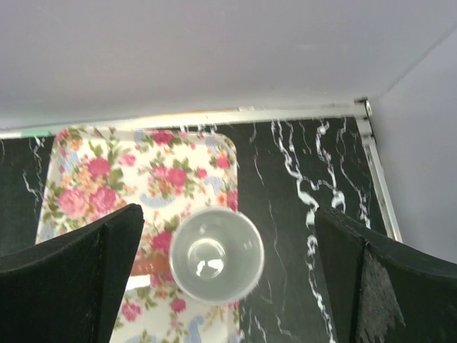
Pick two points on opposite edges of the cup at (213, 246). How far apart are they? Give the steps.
True size: about 8.1 cm
Edges: (201, 210), (232, 302)
Size in the image = sqrt((232 - 201)^2 + (302 - 210)^2) = 97 px
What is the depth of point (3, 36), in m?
0.259
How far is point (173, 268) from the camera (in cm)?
25.4
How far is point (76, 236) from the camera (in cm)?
10.0
